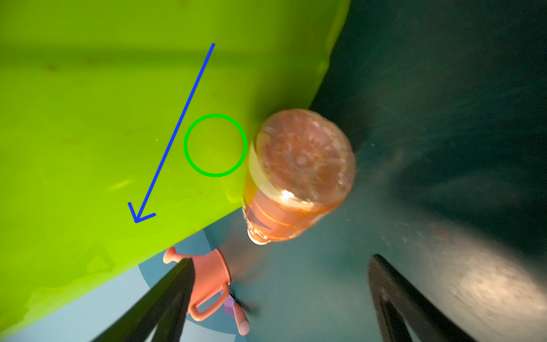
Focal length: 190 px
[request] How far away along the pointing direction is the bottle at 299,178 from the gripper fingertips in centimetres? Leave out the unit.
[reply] 2.0
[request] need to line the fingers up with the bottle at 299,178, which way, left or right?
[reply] right
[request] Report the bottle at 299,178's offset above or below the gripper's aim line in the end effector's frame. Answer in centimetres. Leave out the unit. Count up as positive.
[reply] 3.6
